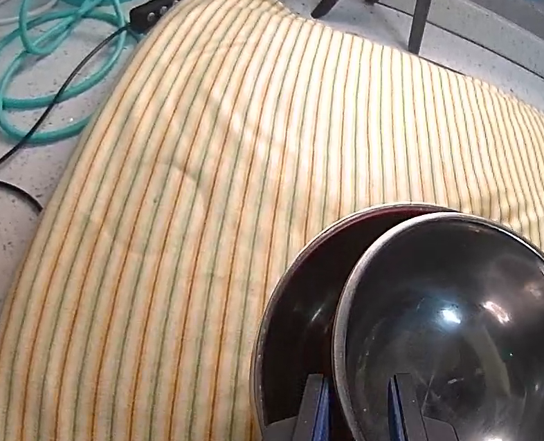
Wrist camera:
[INFO] viewer distance to point (142, 365): 18cm
[INFO] viewer distance to the steel bowl at pixel (473, 343): 15cm
[INFO] viewer distance to the striped towel at pixel (231, 164): 24cm
[INFO] viewer distance to point (429, 320): 15cm
